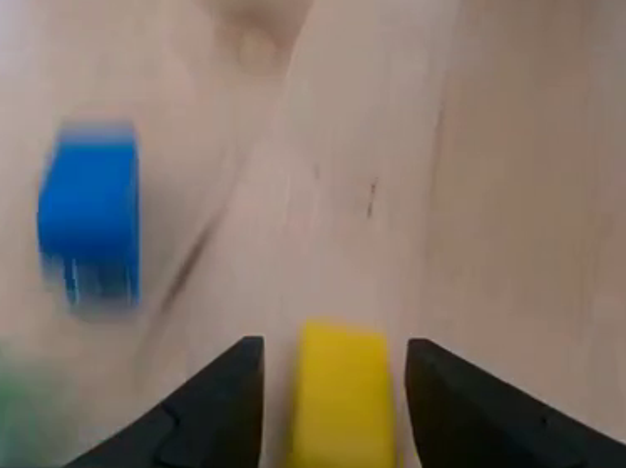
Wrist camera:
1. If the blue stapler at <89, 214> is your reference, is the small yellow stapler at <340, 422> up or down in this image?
Down
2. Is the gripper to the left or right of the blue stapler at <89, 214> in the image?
Right
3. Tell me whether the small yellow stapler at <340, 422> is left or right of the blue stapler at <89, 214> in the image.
Right
